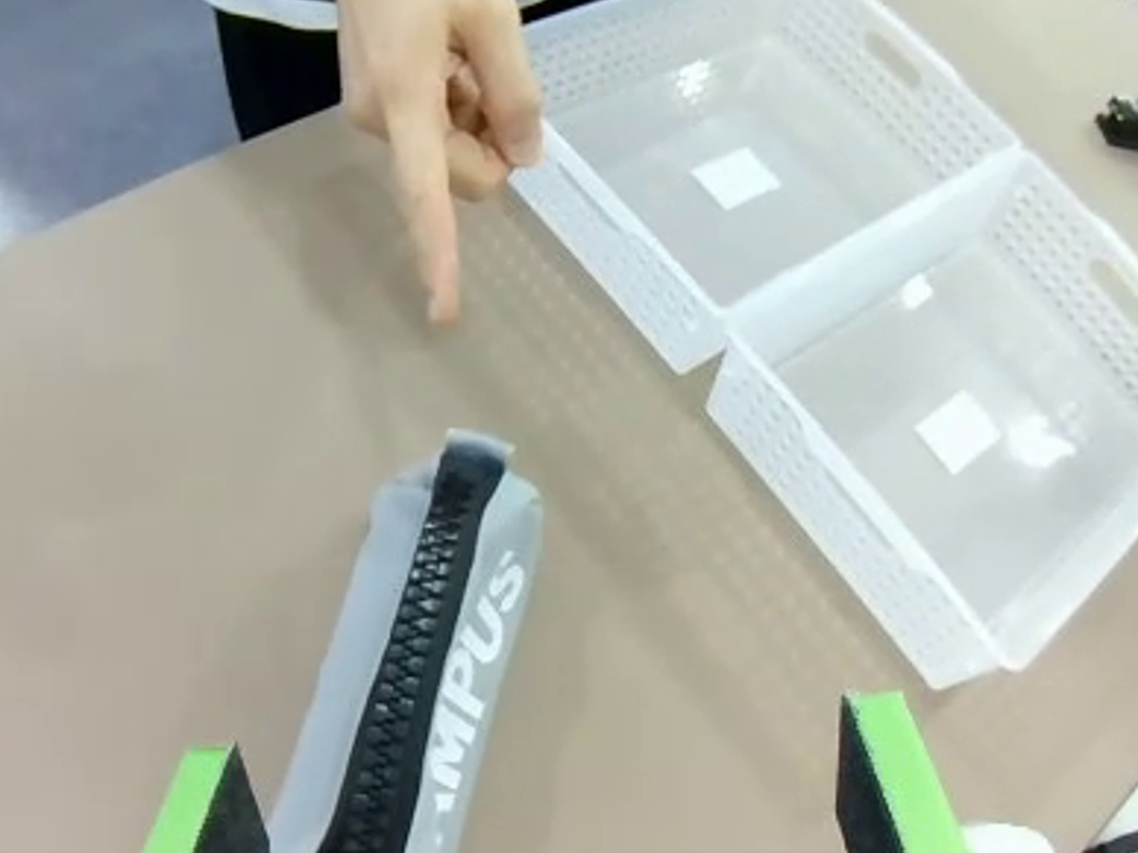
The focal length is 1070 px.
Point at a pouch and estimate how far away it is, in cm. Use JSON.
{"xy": [417, 707], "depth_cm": 36.6}
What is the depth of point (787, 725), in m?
0.482
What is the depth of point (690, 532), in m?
0.524
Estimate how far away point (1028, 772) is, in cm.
48.3
